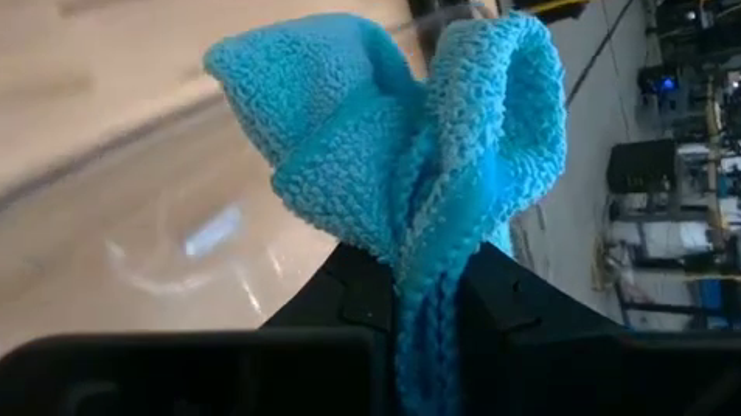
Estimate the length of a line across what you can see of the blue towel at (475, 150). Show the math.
Actual size ≈ 5.2 cm
Edges: (328, 233), (564, 101)
Size in the image = √((564 - 328)² + (233 - 101)²) = 270 px
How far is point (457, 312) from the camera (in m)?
0.078
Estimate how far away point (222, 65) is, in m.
0.099
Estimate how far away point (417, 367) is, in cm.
7.7
